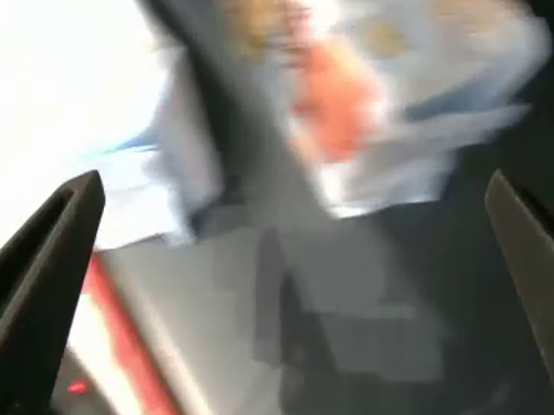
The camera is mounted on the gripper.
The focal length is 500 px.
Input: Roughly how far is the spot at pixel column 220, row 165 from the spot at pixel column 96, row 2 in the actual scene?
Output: It comes to 112mm.
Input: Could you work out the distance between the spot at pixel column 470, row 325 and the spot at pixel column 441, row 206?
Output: 63mm
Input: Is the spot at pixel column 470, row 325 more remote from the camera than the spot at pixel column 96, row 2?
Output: Yes.
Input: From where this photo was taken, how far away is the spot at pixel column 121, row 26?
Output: Approximately 182mm.
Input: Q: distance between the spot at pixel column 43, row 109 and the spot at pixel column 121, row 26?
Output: Roughly 43mm in a straight line.
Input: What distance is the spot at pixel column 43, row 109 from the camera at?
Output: Maybe 169mm.
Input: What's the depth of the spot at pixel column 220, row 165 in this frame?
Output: 276mm from the camera.
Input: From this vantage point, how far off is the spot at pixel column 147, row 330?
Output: 249mm, roughly.
